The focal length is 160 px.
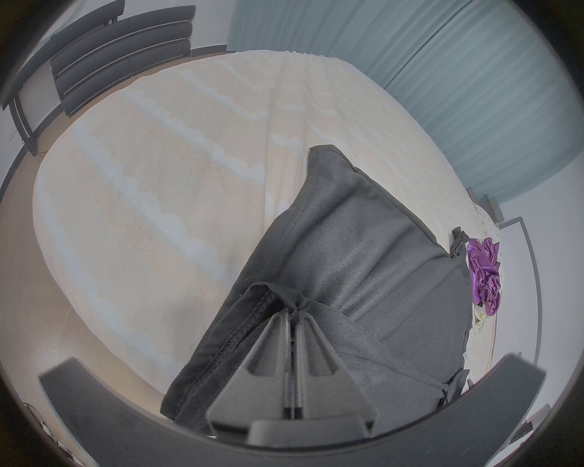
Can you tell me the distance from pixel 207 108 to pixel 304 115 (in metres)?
0.13

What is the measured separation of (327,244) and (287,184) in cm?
6.6

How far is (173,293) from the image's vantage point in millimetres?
84

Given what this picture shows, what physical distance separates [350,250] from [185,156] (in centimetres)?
17.1

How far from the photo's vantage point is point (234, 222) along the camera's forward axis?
115mm

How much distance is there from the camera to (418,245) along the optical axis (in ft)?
0.64

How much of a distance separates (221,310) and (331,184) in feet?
0.46

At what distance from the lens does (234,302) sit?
9.0cm

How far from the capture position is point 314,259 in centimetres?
12.4

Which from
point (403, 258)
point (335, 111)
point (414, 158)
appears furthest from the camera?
point (414, 158)

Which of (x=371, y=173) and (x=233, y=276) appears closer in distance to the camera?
(x=233, y=276)

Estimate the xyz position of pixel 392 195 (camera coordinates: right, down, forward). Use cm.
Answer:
(14.5, -5.4, 20.0)

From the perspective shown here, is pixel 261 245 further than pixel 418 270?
No

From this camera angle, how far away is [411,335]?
0.13 m

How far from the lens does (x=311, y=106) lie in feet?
0.71

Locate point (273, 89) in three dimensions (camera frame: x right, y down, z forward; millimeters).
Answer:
(-28, -225, 192)

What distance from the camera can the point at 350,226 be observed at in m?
0.15

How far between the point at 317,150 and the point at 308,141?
0.03 metres

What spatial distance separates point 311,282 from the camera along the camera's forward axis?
11.7 centimetres

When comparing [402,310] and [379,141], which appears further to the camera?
[379,141]

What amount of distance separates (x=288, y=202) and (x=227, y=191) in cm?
5.2

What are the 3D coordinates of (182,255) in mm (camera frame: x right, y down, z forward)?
(-73, 15, 94)

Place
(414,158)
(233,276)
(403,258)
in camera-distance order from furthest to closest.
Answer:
(414,158)
(403,258)
(233,276)
